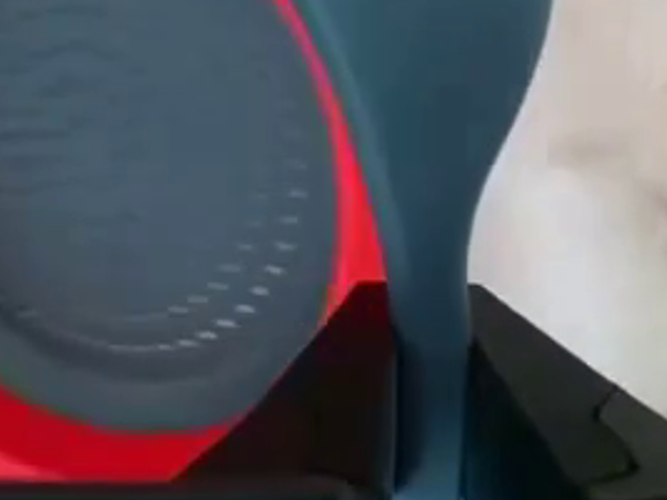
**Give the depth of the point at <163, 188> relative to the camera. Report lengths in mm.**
148 mm

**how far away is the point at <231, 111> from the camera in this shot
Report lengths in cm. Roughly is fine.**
14 cm

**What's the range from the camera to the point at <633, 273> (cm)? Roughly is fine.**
20 cm

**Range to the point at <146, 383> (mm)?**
164 mm

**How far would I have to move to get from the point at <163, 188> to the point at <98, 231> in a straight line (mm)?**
17 mm

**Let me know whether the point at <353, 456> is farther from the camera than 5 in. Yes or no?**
No

